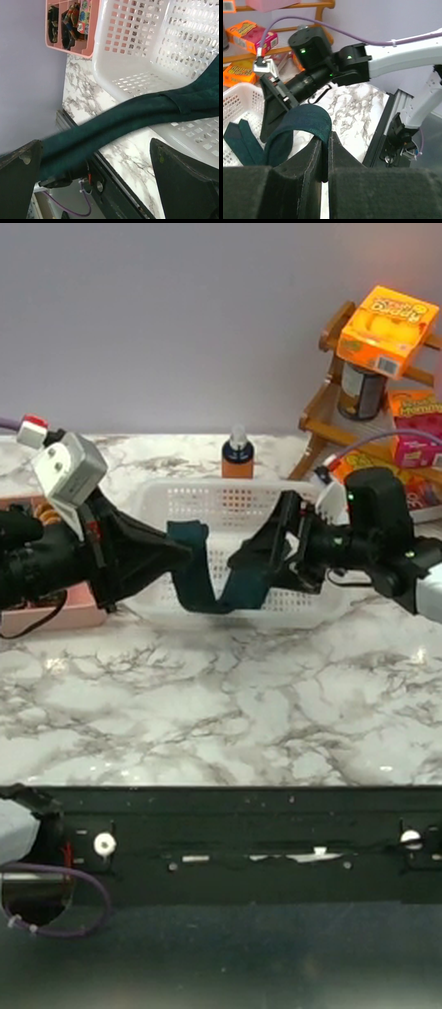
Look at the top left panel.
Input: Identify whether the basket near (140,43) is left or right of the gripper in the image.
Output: right
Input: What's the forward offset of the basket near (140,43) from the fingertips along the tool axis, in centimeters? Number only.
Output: 22.7
